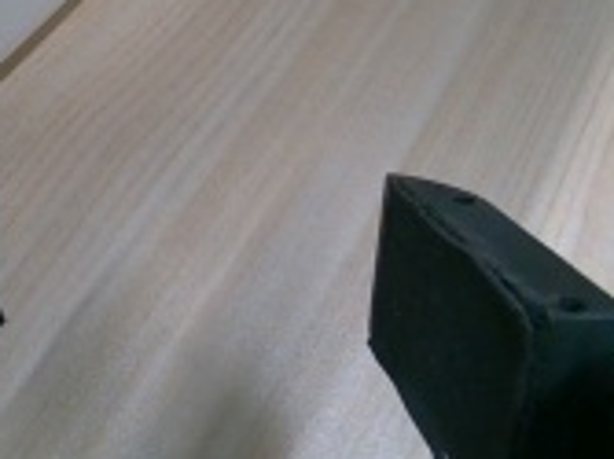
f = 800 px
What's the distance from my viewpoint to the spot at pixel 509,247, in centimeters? 7.5
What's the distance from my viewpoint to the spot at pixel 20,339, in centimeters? 11.7
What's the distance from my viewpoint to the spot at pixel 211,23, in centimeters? 15.6
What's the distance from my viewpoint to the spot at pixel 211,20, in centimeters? 15.6
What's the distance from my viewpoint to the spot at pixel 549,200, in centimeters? 16.3
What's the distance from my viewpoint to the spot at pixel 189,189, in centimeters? 13.8
